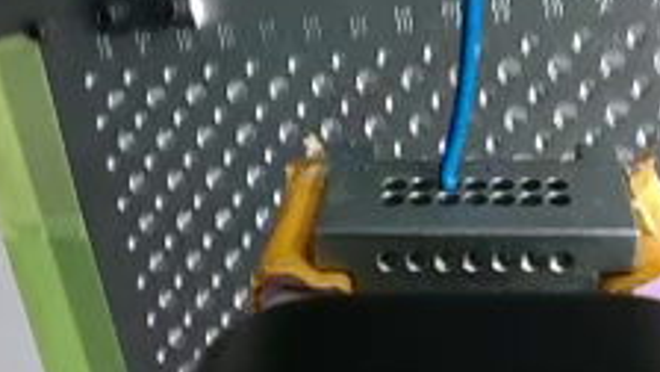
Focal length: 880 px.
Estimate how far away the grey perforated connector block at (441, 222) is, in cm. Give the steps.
Real size ≈ 4.0 cm
Opposite edges: (319, 222), (634, 222)
Apparent size = 634 − 319 = 315 px
Depth = focal length × real size / apparent size = 880 × 4.0 / 315 = 11.2 cm
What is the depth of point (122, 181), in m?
0.407
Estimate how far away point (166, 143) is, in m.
0.397
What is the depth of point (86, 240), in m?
0.423
